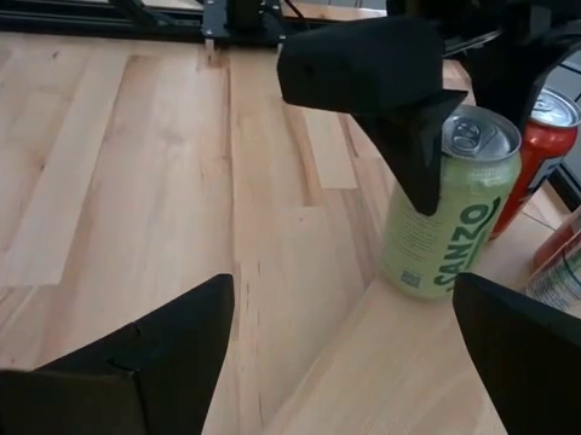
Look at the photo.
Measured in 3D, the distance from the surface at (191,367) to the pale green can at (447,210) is 17 centimetres.
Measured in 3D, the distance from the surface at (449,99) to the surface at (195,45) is 53 centimetres.
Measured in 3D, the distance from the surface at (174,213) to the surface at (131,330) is 32 centimetres.
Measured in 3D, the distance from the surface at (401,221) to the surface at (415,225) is 1 centimetre.
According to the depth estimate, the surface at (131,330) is 7 centimetres from the camera.
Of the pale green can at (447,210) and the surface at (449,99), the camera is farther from the pale green can at (447,210).
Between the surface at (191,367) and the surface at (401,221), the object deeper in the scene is the surface at (401,221).
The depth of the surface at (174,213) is 38 centimetres.
